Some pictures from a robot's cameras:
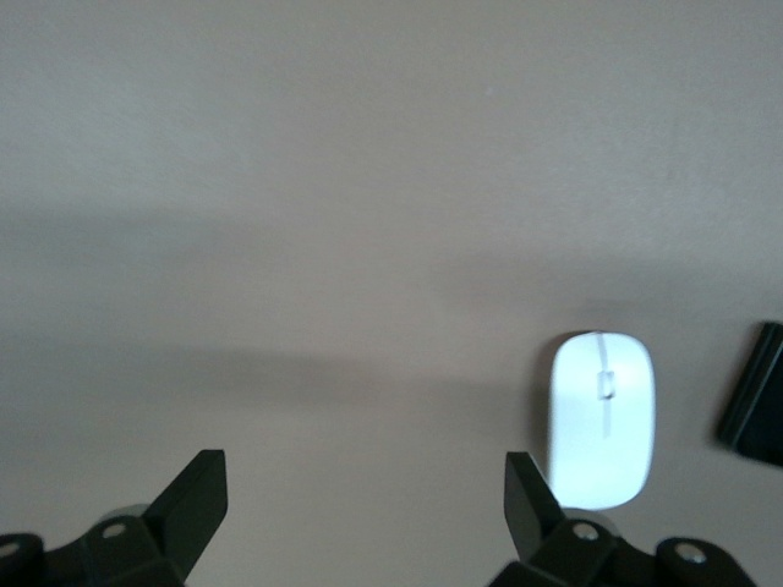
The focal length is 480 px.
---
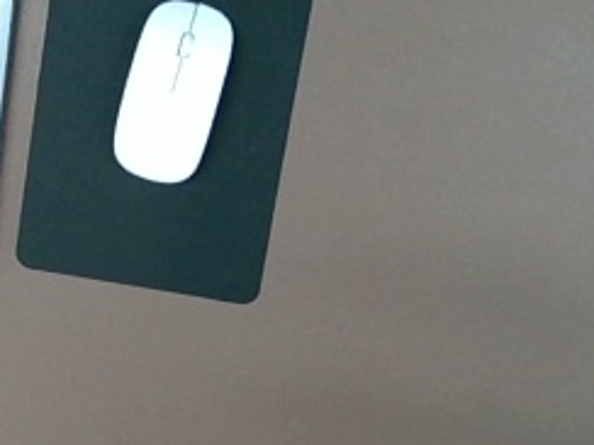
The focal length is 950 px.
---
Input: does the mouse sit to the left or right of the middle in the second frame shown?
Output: left
